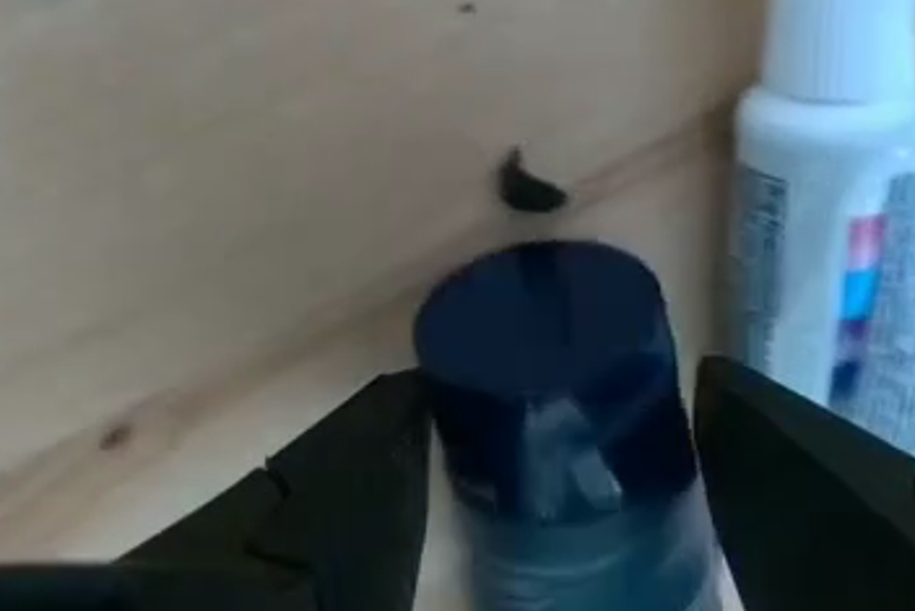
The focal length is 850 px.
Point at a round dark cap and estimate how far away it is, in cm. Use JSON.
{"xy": [547, 341], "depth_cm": 9.5}
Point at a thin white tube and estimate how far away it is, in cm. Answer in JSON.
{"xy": [838, 209], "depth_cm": 9.9}
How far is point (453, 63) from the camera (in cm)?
10.0
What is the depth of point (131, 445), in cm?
10.5
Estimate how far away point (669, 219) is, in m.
0.116
